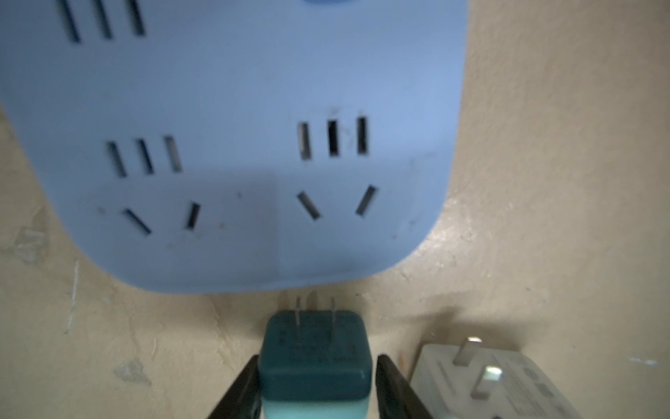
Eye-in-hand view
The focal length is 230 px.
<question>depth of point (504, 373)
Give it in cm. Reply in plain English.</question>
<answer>I'd estimate 10 cm.</answer>
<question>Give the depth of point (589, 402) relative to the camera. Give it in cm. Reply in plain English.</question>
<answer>About 14 cm from the camera.</answer>
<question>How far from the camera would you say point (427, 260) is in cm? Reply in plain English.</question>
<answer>Around 9 cm.</answer>
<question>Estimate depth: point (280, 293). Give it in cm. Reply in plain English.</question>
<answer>Somewhere near 10 cm.</answer>
